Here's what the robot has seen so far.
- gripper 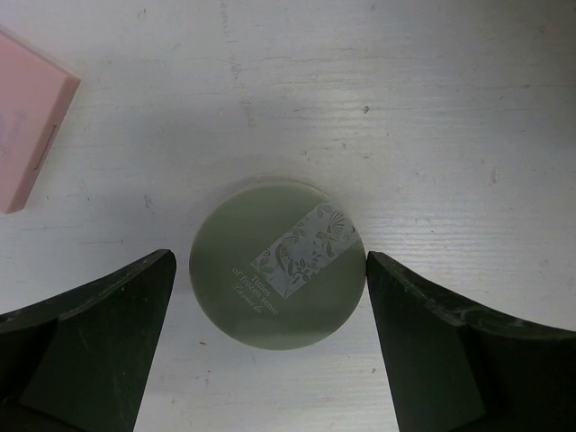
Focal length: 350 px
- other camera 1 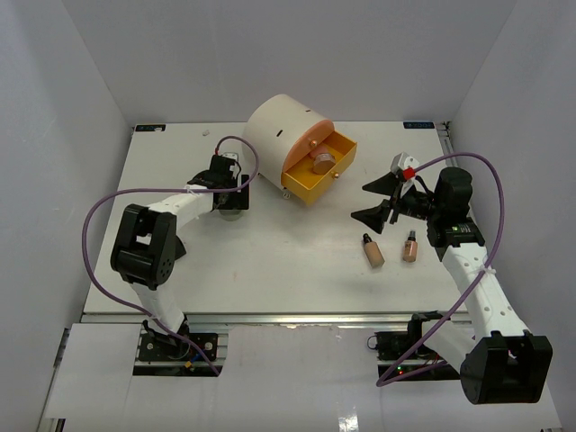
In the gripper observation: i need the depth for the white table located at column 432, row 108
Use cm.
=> I'd say 15.9 cm.
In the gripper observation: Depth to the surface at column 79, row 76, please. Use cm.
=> 15.9 cm, roughly.
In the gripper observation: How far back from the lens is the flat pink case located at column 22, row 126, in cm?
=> Its depth is about 15.8 cm.
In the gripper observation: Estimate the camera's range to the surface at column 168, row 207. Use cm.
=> About 17.3 cm.
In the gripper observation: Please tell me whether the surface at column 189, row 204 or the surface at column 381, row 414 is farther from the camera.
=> The surface at column 381, row 414.
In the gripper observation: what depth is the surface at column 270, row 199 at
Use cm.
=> Maybe 14.3 cm.
